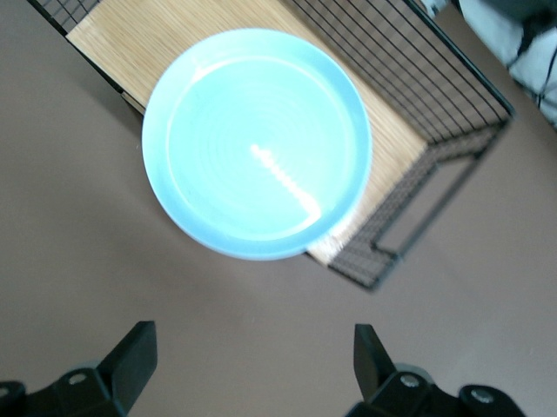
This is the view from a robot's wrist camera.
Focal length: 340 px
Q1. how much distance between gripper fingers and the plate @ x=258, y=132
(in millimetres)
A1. 176 millimetres

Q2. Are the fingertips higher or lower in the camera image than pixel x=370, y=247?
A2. lower

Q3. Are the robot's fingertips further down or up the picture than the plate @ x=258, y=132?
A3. down

